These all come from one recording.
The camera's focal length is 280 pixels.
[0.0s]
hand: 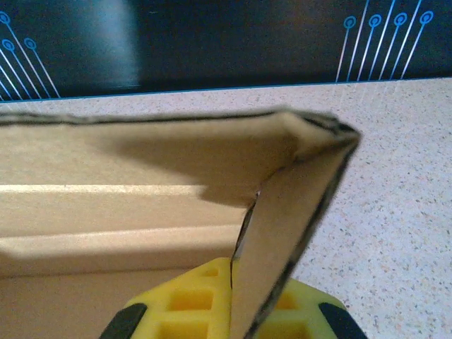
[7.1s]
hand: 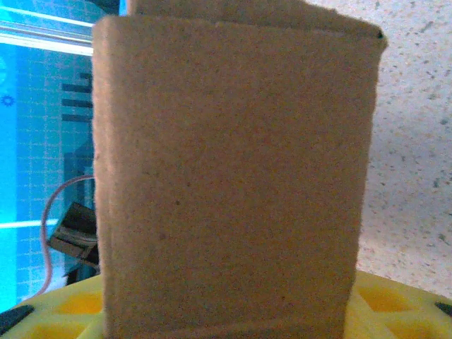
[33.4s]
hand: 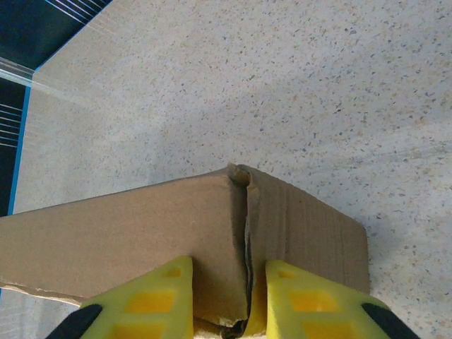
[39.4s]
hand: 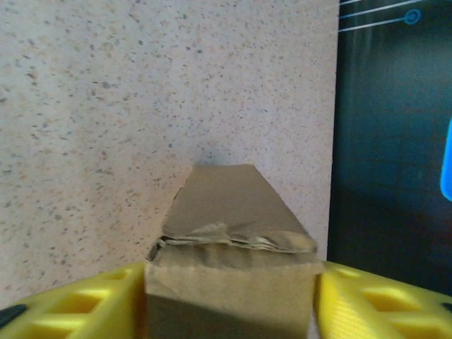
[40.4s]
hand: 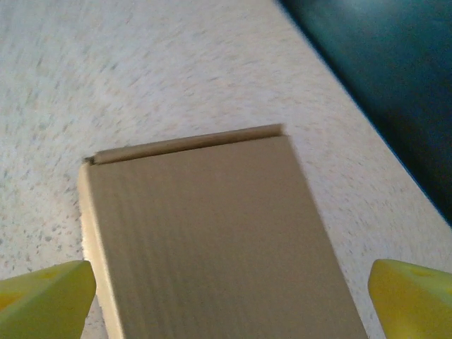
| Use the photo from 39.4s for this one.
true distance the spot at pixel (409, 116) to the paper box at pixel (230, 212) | 39.0 cm |
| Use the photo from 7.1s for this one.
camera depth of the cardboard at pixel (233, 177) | 5.4 cm |
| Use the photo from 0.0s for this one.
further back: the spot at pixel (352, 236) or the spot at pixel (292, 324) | the spot at pixel (352, 236) |
